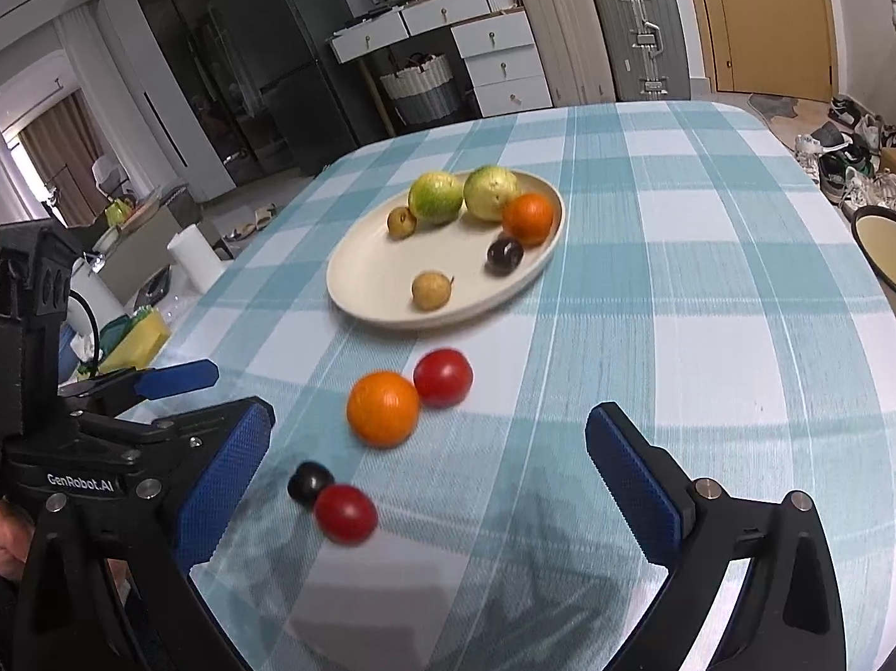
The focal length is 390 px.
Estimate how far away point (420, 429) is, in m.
0.207
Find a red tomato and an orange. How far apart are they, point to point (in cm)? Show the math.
Red tomato: at (442, 377), depth ≈ 19.8 cm
Orange: at (383, 402), depth ≈ 18.8 cm
Difference in the image plane ≈ 3.2 cm
Depth difference = 19.8 - 18.8 = 1.0 cm
Distance = sqrt(difference in the image plane^2 + depth difference^2) = sqrt(3.2^2 + 1.0^2) = 3.4 cm
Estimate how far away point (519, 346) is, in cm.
22.6
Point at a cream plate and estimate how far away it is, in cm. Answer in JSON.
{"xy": [373, 269], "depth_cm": 33.7}
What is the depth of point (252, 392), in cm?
27.9
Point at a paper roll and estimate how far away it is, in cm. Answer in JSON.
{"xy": [187, 246], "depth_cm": 61.6}
